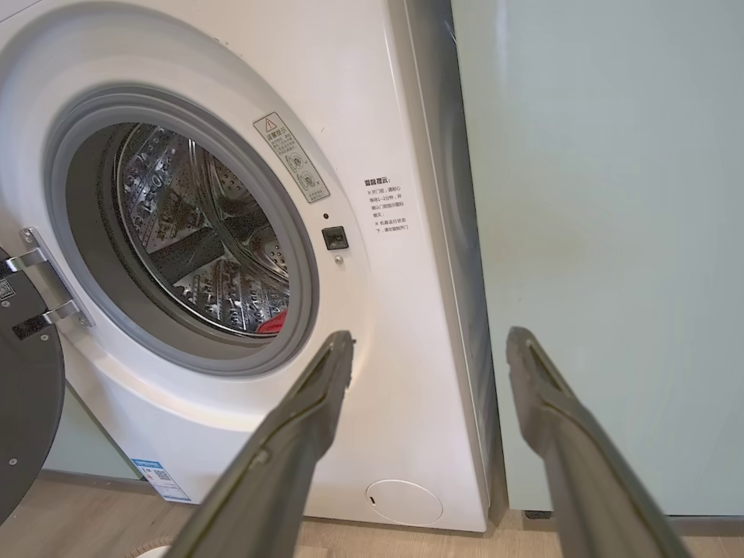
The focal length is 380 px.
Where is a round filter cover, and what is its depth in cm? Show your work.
Pixel: (404, 501)
Edges: (368, 499), (441, 506)
Apparent span = sqrt((441 - 368)^2 + (506 - 499)^2) = 73 px
Physical span ≈ 10.6 cm
Depth = focal length * physical span / apparent span = 380 * 10.6 / 73 = 55.2 cm
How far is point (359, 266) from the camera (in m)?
0.373
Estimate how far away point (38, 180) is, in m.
0.396
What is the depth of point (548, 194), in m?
0.301
